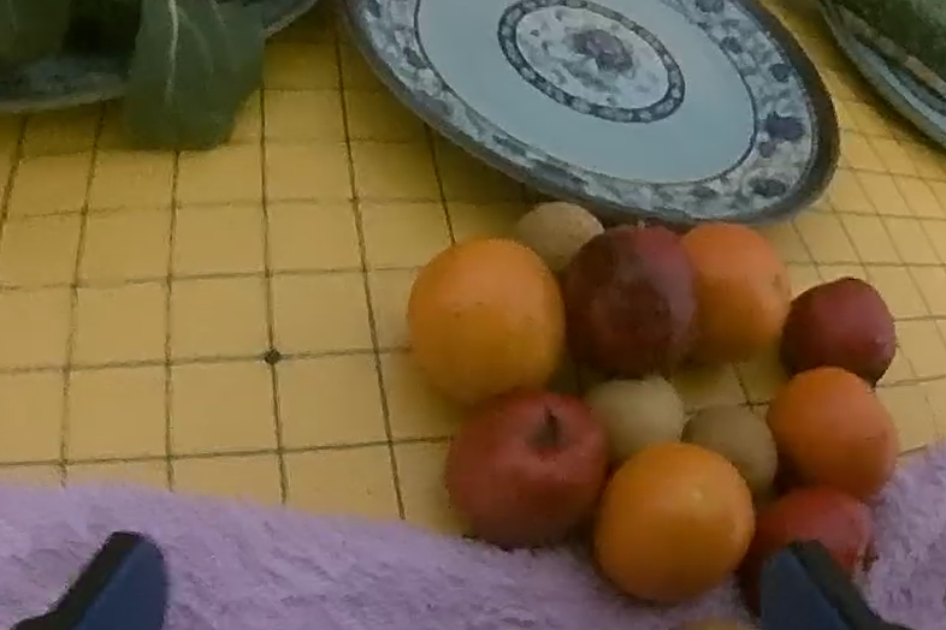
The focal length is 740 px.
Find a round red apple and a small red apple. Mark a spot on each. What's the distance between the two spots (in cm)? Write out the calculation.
Round red apple: pixel (828, 518), depth ≈ 13.5 cm
Small red apple: pixel (527, 458), depth ≈ 13.1 cm
Gap in the image plane ≈ 6.6 cm
Depth gap = 13.5 − 13.1 = 0.4 cm
Straight-line distance = √(gap in the image plane² + depth gap²) = √(6.6² + 0.4²) = 6.6 cm
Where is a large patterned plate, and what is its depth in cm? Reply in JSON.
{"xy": [567, 46], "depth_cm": 23.6}
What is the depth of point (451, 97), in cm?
20.4
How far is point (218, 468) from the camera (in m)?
0.14
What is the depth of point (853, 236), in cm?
22.9
